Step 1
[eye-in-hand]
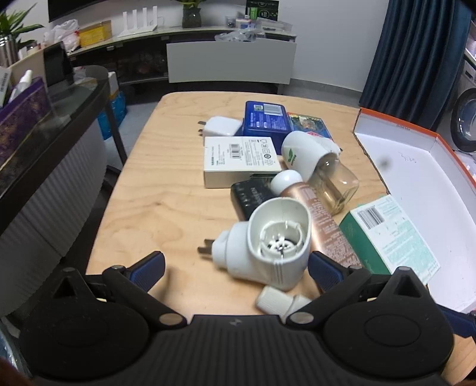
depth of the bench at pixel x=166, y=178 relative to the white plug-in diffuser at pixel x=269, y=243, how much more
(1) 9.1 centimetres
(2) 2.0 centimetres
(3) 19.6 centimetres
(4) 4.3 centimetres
(1) 9.1 centimetres
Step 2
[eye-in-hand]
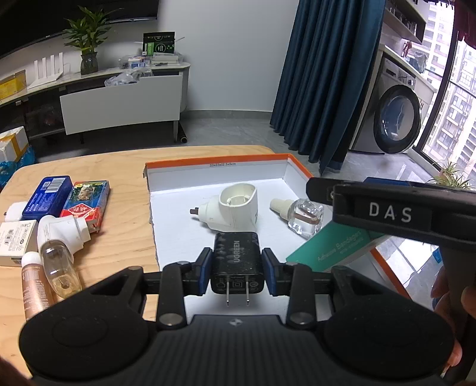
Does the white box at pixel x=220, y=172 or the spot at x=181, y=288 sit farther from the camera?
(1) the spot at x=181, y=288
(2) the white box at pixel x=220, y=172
(2) the white box at pixel x=220, y=172
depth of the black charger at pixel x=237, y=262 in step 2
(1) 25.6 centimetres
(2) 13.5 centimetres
(2) 13.5 centimetres
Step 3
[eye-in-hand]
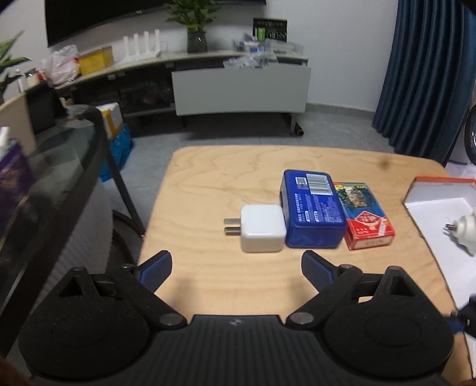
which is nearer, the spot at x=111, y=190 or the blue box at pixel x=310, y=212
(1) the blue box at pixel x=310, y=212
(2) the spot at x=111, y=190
(1) the blue box at pixel x=310, y=212
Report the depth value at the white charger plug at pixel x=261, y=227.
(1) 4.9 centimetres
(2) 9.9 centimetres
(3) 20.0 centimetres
(3) 20.0 centimetres
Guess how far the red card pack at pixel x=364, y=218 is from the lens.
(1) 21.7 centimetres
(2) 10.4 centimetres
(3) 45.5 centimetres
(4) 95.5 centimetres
(1) 21.7 centimetres
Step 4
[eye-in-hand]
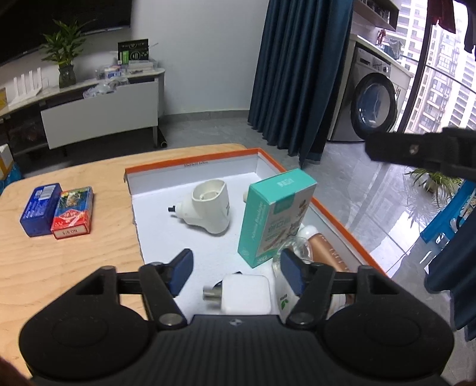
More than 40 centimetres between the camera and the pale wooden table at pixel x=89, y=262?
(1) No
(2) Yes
(1) No
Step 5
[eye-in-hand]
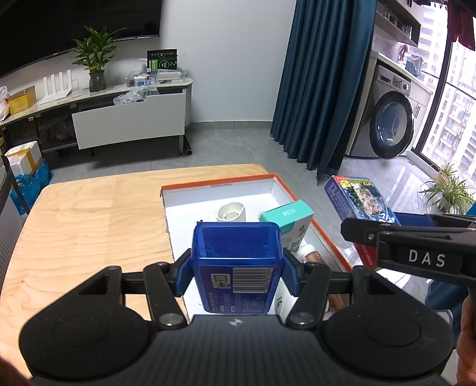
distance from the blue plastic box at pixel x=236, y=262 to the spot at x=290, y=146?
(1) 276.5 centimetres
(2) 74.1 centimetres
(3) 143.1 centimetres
(3) 143.1 centimetres
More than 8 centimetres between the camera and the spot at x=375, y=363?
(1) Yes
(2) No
(2) No
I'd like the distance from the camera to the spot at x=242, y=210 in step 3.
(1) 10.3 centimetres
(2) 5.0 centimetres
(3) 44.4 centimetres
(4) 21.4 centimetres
(4) 21.4 centimetres
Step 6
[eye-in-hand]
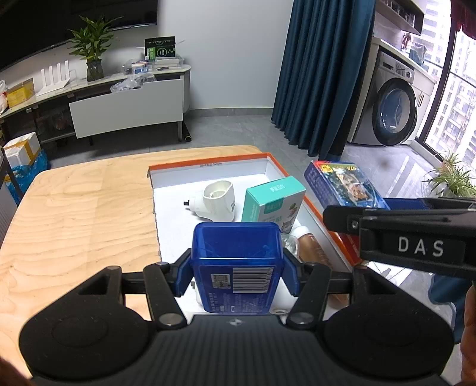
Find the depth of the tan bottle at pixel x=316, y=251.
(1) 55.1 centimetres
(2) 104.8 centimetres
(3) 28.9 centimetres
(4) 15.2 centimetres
(3) 28.9 centimetres
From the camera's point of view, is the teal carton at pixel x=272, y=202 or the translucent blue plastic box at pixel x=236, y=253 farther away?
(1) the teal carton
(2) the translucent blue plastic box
(1) the teal carton
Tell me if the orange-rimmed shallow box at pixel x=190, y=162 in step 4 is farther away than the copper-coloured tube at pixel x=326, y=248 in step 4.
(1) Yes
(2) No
(1) Yes
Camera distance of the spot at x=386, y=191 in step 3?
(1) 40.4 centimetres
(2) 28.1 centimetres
(2) 28.1 centimetres
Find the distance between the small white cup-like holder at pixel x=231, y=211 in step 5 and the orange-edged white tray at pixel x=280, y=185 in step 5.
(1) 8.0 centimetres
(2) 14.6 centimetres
(2) 14.6 centimetres
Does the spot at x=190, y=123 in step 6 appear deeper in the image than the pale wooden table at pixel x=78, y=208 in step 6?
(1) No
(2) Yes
(2) Yes
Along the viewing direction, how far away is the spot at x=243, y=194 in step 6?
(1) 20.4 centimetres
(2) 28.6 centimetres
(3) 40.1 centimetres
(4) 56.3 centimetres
(3) 40.1 centimetres
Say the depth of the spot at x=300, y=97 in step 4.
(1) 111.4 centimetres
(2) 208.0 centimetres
(1) 111.4 centimetres
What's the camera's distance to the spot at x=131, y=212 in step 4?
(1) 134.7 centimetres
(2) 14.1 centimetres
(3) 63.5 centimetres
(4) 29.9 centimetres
(4) 29.9 centimetres
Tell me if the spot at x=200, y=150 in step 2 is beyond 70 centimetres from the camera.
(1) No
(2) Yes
(1) No
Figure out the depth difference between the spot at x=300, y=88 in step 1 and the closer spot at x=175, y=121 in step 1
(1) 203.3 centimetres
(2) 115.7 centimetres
(2) 115.7 centimetres
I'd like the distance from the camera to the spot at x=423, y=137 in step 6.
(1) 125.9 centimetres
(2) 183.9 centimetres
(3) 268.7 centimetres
(2) 183.9 centimetres
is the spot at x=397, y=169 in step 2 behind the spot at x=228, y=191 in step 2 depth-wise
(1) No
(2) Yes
(2) Yes
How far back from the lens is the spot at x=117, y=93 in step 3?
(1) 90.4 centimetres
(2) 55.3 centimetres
(1) 90.4 centimetres
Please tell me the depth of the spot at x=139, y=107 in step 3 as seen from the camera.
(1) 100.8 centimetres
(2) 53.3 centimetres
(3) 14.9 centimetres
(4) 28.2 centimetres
(1) 100.8 centimetres
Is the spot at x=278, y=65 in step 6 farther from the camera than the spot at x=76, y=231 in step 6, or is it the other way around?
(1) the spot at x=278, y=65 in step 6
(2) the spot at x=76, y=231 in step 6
(1) the spot at x=278, y=65 in step 6
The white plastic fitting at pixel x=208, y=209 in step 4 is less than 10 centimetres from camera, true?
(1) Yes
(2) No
(2) No
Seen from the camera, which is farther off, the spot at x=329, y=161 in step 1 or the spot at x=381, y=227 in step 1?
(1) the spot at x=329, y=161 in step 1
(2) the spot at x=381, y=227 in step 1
(1) the spot at x=329, y=161 in step 1
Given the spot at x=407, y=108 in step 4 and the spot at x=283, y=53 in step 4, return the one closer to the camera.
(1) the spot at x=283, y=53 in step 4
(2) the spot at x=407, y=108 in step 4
(1) the spot at x=283, y=53 in step 4
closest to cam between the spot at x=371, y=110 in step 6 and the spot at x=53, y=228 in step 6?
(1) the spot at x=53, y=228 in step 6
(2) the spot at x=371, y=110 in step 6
(1) the spot at x=53, y=228 in step 6
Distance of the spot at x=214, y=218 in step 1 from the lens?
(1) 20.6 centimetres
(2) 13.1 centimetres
(1) 20.6 centimetres
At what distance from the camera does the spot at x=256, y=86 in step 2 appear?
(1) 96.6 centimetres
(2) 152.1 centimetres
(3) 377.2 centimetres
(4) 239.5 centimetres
(2) 152.1 centimetres
